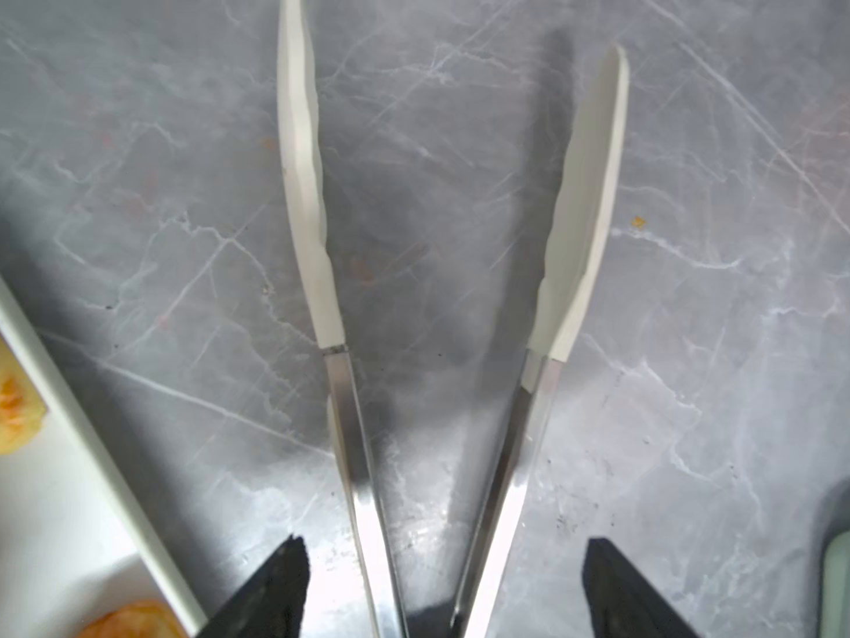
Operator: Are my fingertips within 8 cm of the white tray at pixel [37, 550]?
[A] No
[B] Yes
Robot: [A] No
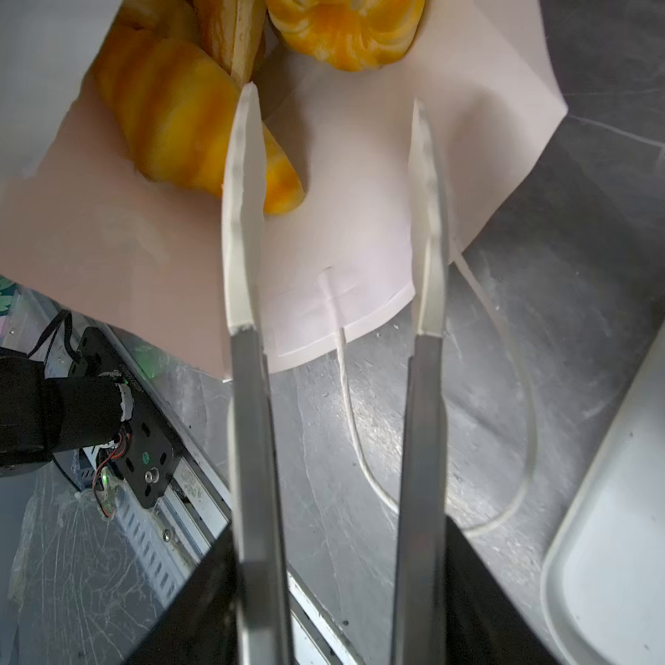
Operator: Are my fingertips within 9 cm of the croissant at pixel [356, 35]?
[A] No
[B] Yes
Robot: [A] No
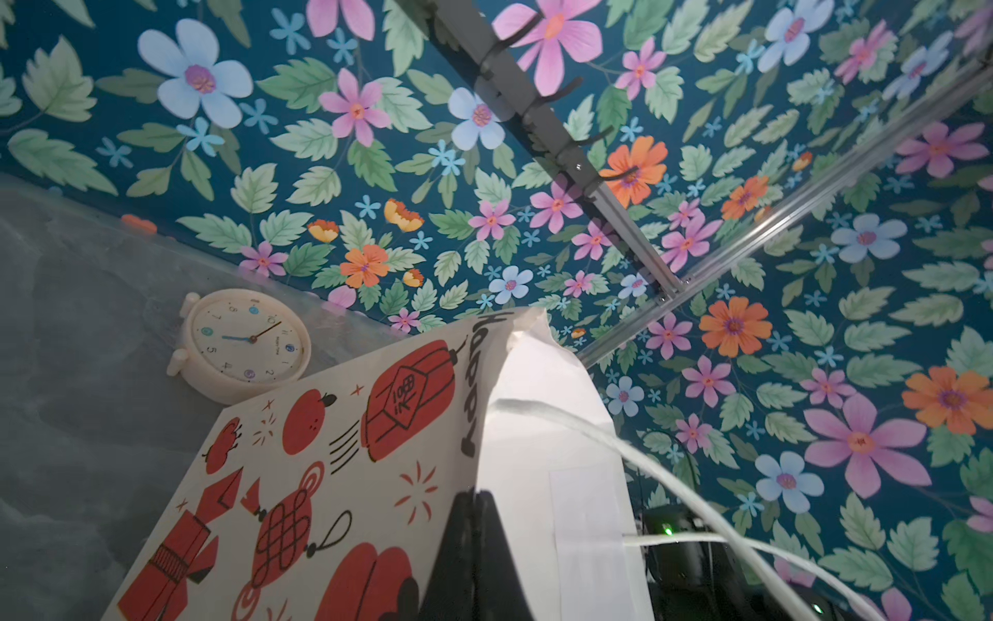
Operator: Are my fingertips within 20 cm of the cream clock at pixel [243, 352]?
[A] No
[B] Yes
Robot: [A] No
